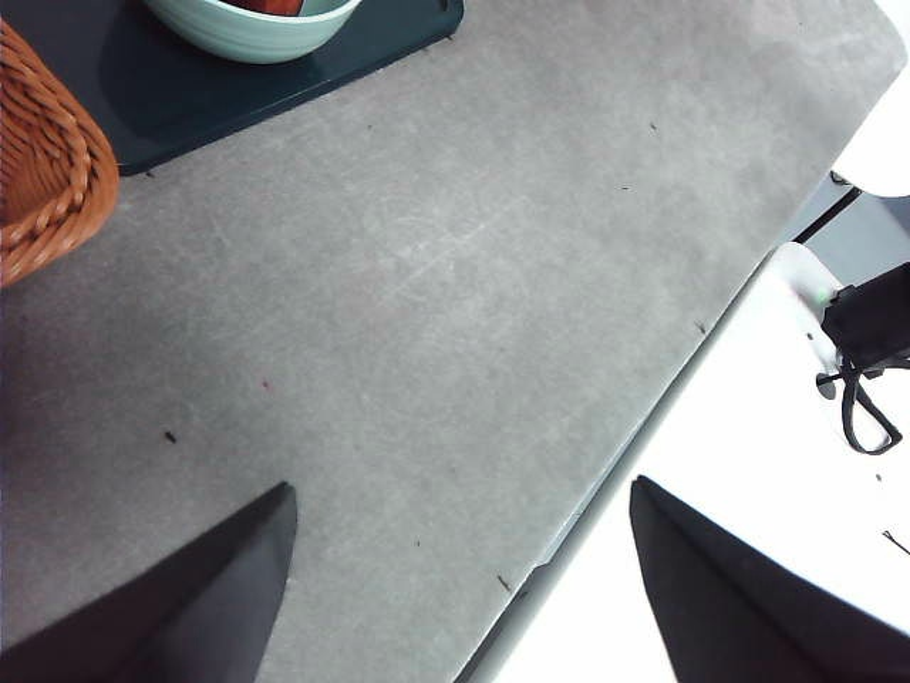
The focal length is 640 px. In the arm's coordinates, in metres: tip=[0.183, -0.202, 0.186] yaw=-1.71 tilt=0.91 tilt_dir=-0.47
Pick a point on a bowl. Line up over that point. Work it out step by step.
Bowl: at (249, 36)
Spot straight below the gripper: (306, 596)
Gap right in the image ~ -0.062 m
Gap up in the image ~ 0.226 m
Image right, in the arm's axes = (cos(yaw), sin(yaw)) = (cos(-1.71), sin(-1.71)) = (-0.139, -0.990)
Image up, in the arm's axes = (-sin(yaw), cos(yaw)) = (0.990, -0.139)
Move = gap right * image right + gap up * image up = -0.062 * (-0.139, -0.990) + 0.226 * (0.990, -0.139) = (0.232, 0.030) m
New position = tip + move = (0.183, -0.202) + (0.232, 0.030) = (0.415, -0.172) m
Distance to move = sqrt(0.232**2 + 0.030**2) = 0.234 m
Lined up to begin with (within 0.02 m)? 0.234 >= 0.02, so no
